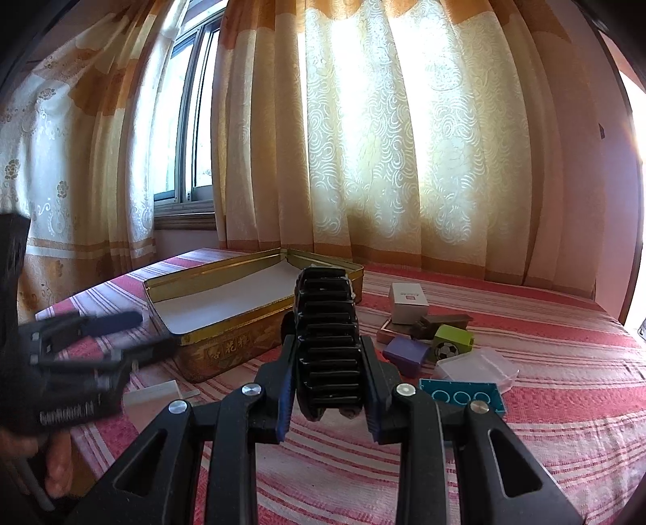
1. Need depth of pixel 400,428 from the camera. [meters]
0.063 m
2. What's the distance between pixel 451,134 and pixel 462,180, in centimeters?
9.9 cm
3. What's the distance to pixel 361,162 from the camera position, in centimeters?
52.2 cm
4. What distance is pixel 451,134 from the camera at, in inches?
15.5 in
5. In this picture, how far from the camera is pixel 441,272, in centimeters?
51.4 cm
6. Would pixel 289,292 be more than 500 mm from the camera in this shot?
no
